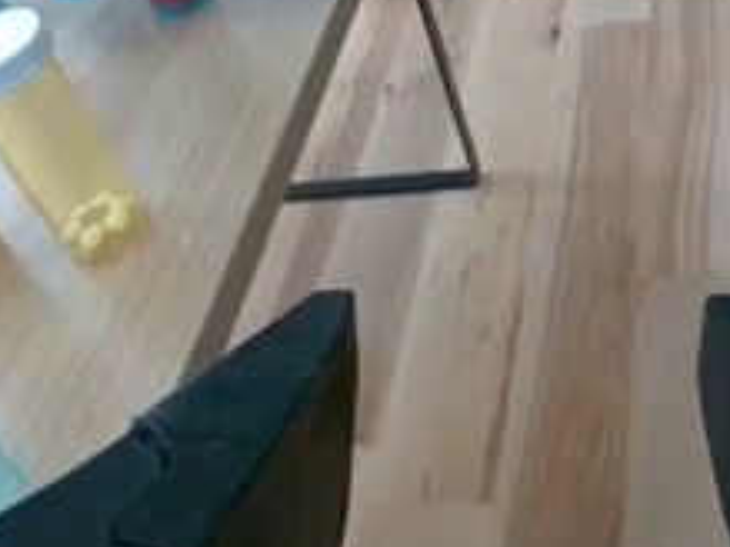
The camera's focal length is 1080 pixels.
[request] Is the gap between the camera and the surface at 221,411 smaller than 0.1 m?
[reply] yep
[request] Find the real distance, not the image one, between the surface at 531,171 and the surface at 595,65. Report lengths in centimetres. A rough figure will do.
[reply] 8
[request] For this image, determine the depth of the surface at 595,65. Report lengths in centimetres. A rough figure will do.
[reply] 51
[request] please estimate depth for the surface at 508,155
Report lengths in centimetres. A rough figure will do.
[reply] 48
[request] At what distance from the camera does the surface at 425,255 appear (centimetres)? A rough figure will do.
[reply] 46
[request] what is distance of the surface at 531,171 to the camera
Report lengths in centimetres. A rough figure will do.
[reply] 47
